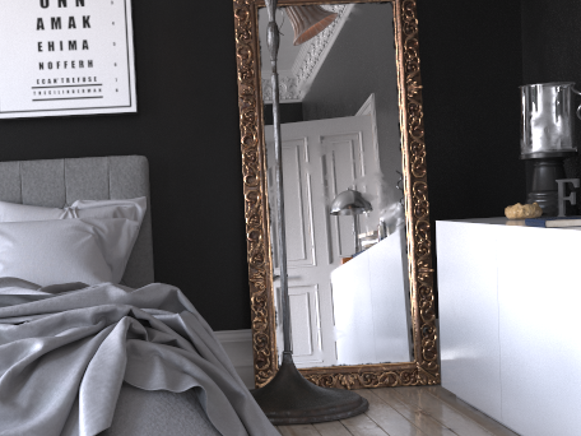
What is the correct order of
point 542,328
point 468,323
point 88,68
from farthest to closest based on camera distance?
1. point 88,68
2. point 468,323
3. point 542,328

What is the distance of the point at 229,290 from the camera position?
242 inches

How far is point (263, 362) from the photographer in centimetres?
597

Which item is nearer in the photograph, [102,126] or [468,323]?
[468,323]

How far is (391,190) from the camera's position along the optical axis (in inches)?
242

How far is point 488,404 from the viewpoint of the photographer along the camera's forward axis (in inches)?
198

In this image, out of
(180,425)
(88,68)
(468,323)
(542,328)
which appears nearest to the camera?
(180,425)

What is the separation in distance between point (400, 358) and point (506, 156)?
127 centimetres

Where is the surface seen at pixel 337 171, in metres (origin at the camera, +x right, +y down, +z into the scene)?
(0.24, -0.25, 6.10)

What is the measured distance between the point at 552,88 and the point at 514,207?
0.59 meters

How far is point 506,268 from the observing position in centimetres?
472

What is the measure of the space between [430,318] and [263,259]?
0.95 metres

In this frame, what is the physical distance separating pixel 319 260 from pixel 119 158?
1191mm

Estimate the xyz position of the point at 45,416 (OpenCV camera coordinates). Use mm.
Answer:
(-710, 574, 3207)

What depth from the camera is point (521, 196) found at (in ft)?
20.9

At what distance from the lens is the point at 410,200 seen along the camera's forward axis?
20.1 ft

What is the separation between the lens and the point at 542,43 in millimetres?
6057

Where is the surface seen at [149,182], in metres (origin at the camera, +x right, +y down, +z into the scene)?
(-0.76, -0.19, 6.07)

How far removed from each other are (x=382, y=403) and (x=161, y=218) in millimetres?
1547

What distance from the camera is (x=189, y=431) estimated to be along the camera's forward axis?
3.31 meters

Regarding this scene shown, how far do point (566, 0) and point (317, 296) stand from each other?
6.30ft

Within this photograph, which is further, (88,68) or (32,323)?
(88,68)

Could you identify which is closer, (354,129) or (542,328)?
(542,328)
